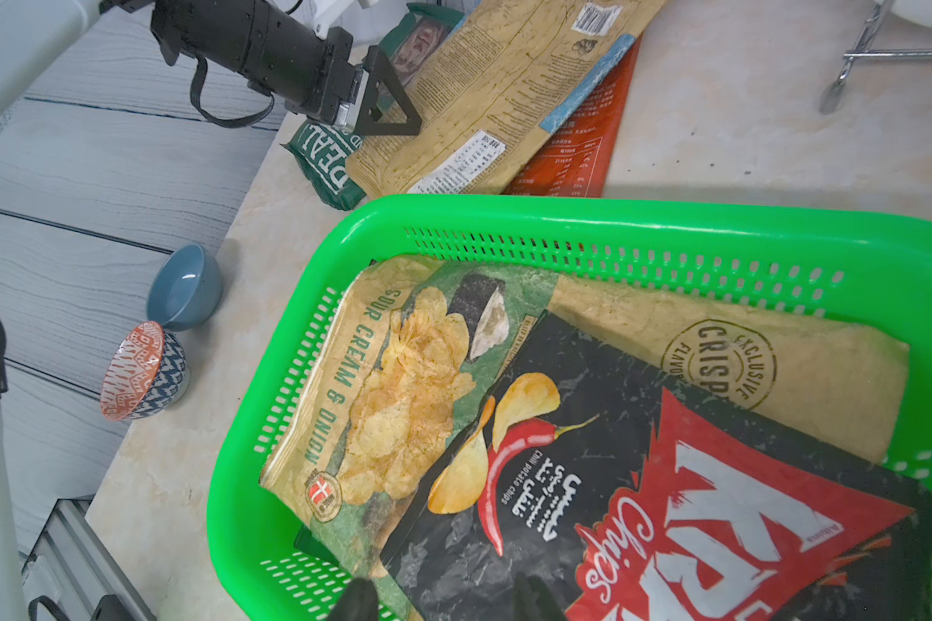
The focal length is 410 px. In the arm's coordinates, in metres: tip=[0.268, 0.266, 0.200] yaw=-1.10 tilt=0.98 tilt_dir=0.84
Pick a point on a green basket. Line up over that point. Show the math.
Green basket: pixel (911, 277)
Where the gripper would land: (556, 570)
Gap right in the image ≈ 0.140 m
Gap up in the image ≈ 0.094 m
Image right, in the arm's axes = (cos(yaw), sin(yaw)) = (cos(-1.10), sin(-1.10)) = (0.454, -0.891)
Image up, in the arm's axes = (-sin(yaw), cos(yaw)) = (0.891, 0.454)
Move = gap right × image right + gap up × image up = 0.140 × (0.454, -0.891) + 0.094 × (0.891, 0.454) = (0.147, -0.082) m
New position = tip + move = (0.268, 0.266) + (0.147, -0.082) = (0.415, 0.184) m
Distance to move = √(0.147² + (-0.082)²) = 0.168 m
Lined up to begin with (within 0.02 m)? 0.168 ≥ 0.02, so no
